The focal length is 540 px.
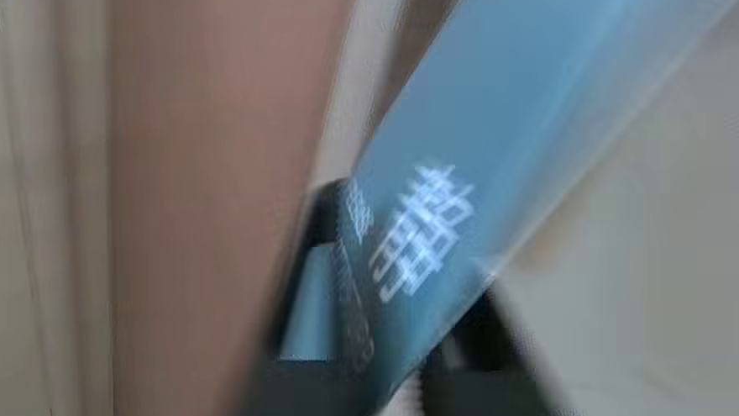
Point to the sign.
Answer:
(521, 76)

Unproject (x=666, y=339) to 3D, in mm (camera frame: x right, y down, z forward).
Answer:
(99, 44, 187)

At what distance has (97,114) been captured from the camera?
0.540m

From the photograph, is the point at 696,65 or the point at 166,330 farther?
the point at 166,330

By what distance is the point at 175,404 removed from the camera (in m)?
0.648

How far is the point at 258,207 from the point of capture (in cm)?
42.0

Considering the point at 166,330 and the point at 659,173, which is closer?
the point at 659,173

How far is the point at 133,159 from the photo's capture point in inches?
21.20

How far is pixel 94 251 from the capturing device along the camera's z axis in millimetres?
616

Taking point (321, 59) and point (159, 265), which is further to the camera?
point (159, 265)

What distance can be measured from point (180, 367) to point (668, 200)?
56.3 centimetres

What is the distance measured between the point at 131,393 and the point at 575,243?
73.3 cm

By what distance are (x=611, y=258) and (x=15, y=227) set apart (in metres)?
0.492

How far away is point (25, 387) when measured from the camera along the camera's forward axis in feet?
1.871

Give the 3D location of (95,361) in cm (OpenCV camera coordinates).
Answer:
(-38.1, 21.3, 70.7)

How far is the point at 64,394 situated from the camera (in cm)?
64.4

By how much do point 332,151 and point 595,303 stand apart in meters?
0.157

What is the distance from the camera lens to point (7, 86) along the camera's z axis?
15.93 inches
